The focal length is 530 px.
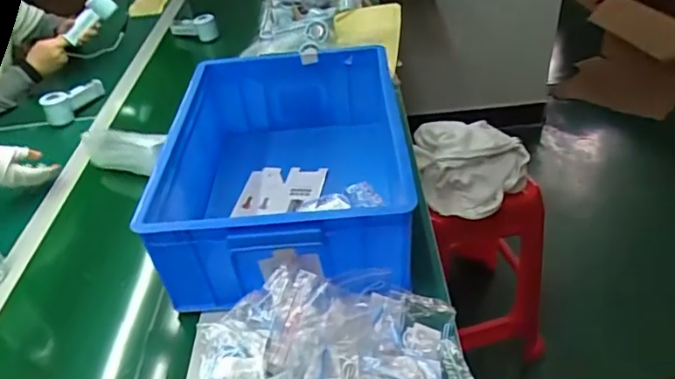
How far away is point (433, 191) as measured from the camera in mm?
1131

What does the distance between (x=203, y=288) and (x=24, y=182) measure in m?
0.446

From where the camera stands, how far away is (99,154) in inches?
39.49

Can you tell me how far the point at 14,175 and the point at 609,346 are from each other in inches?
74.56

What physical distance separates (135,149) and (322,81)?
1.193ft

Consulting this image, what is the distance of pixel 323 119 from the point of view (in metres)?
1.076

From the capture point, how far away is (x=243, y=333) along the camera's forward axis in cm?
66.6

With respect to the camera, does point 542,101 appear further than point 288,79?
Yes

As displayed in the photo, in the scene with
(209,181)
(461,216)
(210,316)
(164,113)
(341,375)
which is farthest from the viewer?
(164,113)

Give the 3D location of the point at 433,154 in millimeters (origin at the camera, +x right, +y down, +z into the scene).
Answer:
(209, -77, 1161)

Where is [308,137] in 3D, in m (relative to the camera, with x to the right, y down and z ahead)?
(-0.061, -0.108, 1.107)

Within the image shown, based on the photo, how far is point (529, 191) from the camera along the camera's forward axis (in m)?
1.152

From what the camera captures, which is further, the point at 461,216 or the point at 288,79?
the point at 461,216

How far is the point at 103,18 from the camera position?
133.0 cm

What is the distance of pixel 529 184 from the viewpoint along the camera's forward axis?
114.2 cm

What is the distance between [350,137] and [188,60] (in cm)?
66.6

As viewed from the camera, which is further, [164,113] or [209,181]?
[164,113]

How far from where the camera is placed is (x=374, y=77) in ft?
3.294

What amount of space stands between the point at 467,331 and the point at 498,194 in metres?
0.393

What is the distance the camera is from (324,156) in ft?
3.782

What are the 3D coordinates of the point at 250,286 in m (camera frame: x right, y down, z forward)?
(-0.115, 0.129, 0.705)

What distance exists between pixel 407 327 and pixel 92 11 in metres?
1.136

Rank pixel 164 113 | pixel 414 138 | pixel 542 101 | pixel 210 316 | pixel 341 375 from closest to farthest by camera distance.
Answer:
pixel 341 375 < pixel 210 316 < pixel 414 138 < pixel 164 113 < pixel 542 101
